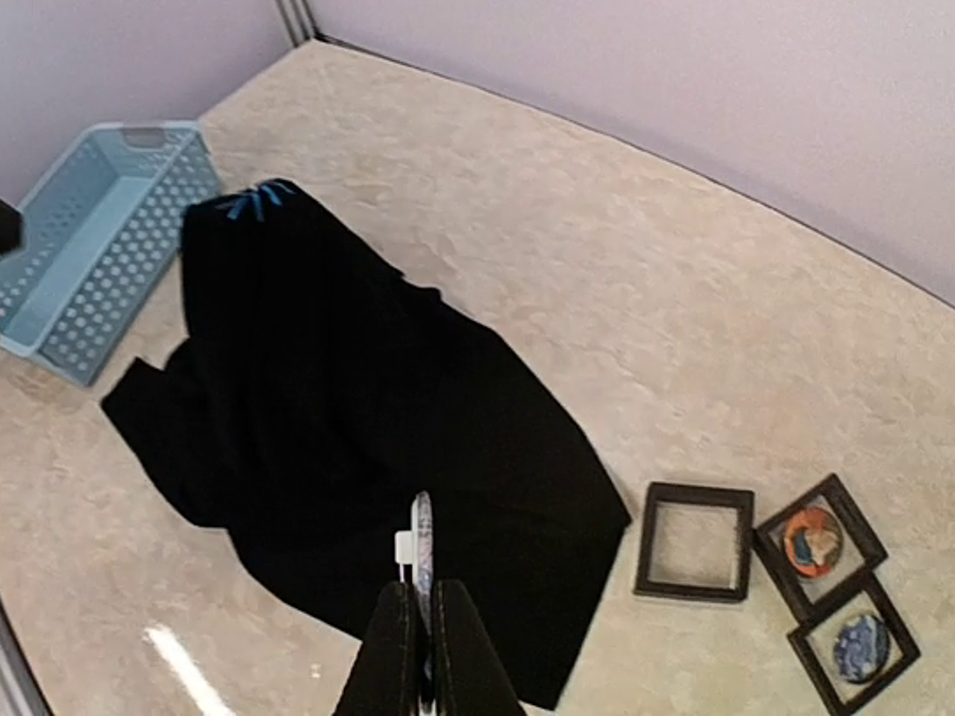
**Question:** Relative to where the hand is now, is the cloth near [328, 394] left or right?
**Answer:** left

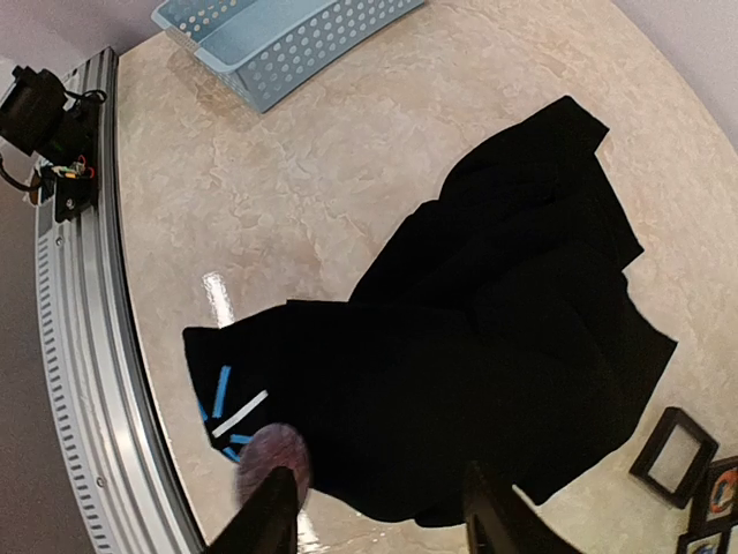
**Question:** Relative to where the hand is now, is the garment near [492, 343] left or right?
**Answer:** right

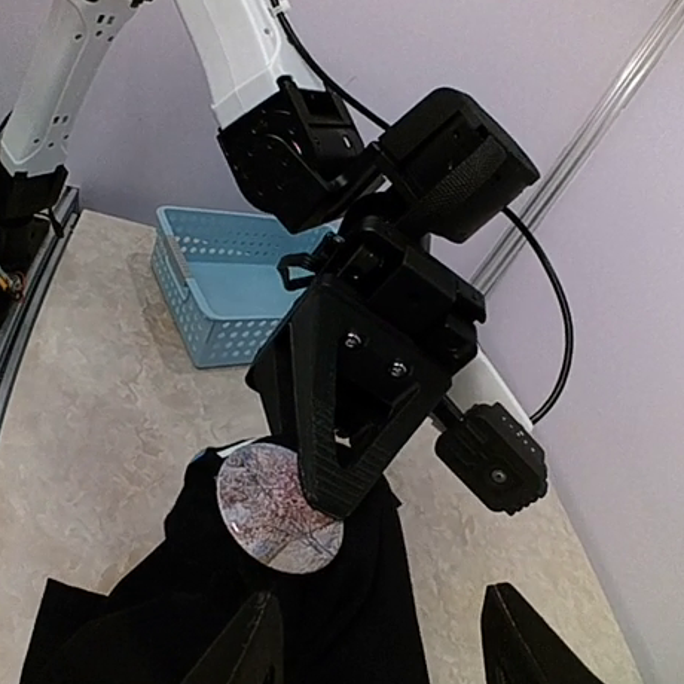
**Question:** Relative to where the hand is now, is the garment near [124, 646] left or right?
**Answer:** left

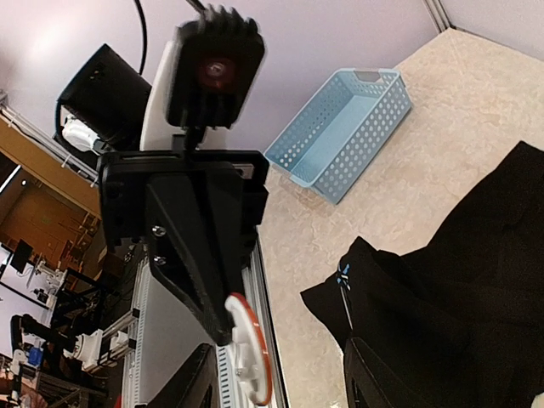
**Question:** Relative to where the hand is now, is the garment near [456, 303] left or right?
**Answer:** right

